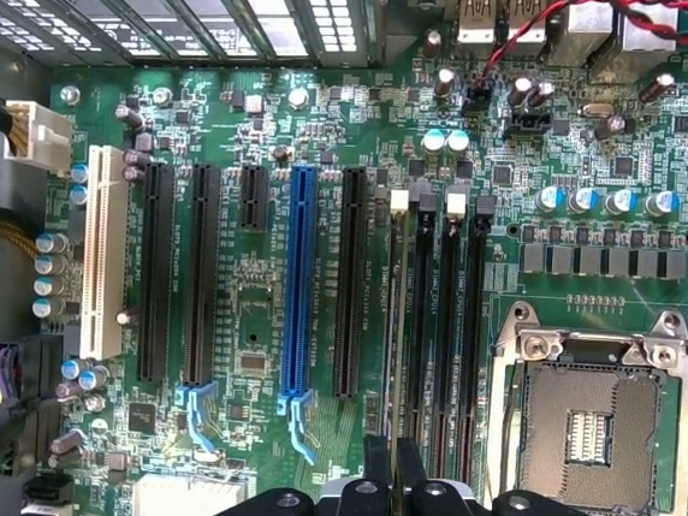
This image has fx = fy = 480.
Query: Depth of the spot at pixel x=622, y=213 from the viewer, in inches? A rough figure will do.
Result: 7 inches from the camera.
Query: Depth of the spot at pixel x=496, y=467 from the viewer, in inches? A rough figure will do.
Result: 7 inches from the camera.
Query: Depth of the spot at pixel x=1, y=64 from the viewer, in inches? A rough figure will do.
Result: 8 inches from the camera.
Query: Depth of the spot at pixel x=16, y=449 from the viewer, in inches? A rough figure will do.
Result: 7 inches from the camera.
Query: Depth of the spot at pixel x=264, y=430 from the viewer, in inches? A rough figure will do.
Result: 8 inches from the camera.
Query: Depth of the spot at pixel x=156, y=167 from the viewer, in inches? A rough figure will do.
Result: 8 inches from the camera.
